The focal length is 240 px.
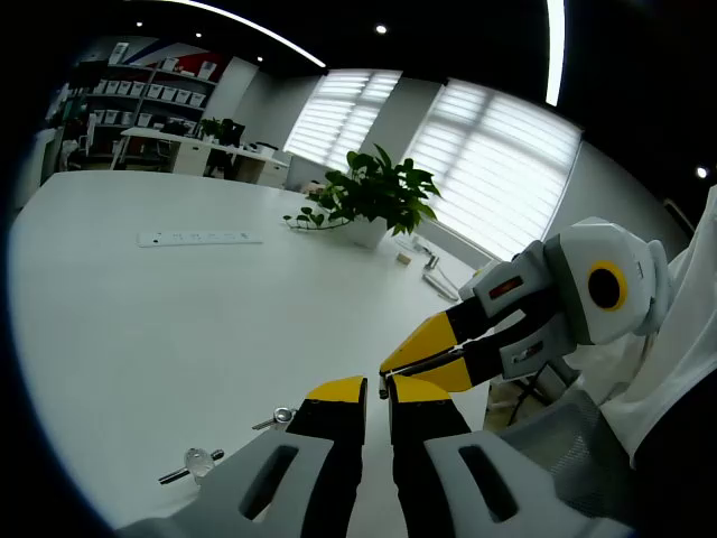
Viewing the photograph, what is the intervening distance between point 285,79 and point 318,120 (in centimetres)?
210.4

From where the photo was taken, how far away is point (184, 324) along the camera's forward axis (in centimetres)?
21.0

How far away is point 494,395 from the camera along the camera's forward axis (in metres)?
1.611

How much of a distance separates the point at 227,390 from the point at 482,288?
0.239 metres

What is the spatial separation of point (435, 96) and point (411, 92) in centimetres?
33.9

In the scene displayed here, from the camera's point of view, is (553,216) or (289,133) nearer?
(553,216)

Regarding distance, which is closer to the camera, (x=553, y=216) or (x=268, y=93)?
(x=553, y=216)

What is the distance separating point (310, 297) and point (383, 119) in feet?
9.589

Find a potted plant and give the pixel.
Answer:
(375,196)

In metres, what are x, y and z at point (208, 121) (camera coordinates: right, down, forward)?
(-2.072, -1.902, 1.965)

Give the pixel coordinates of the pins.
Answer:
(196, 460)

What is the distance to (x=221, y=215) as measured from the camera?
0.515m

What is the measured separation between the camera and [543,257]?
12.7cm

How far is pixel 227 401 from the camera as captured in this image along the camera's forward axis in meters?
0.170

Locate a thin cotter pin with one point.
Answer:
(383, 388)

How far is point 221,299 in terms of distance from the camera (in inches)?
11.14

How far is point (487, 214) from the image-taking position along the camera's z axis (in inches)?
82.66

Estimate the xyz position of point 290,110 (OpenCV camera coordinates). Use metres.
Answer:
(-1.563, -3.054, 3.479)

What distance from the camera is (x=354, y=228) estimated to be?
2.675ft

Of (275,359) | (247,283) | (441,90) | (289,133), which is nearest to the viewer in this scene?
(275,359)
